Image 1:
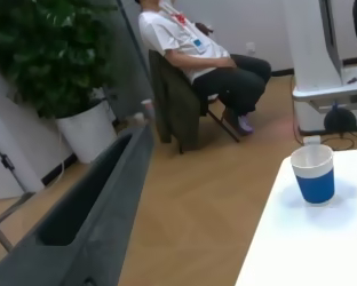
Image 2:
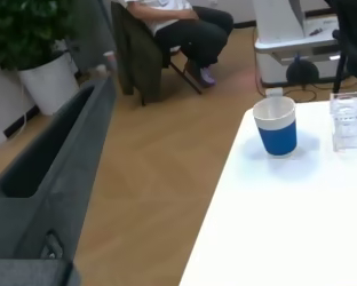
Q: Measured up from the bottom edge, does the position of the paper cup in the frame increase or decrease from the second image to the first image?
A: decrease
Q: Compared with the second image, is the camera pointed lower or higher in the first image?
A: higher
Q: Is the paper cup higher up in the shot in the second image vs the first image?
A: yes
